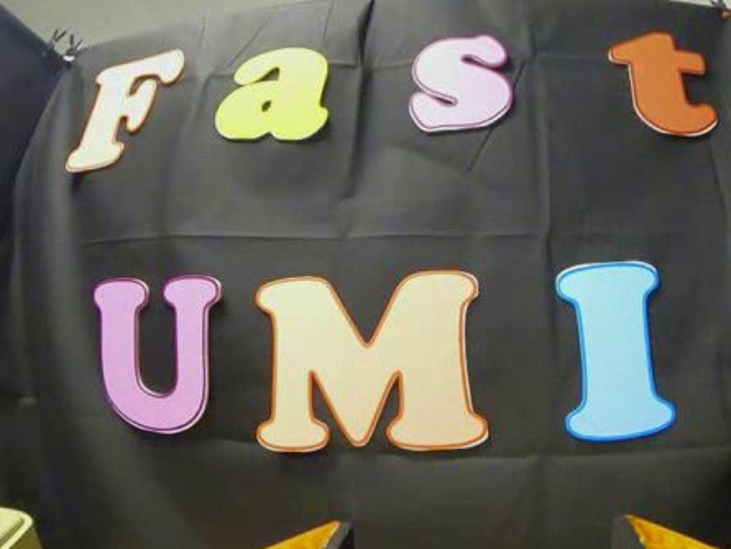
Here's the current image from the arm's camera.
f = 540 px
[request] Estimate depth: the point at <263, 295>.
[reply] The depth is 76.6 cm.
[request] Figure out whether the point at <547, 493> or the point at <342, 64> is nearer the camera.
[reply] That would be the point at <547, 493>.
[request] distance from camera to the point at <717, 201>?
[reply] The depth is 67.2 cm.
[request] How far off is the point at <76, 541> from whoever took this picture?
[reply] Roughly 76.7 cm.
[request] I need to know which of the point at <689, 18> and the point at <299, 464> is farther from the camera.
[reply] That's the point at <689, 18>.
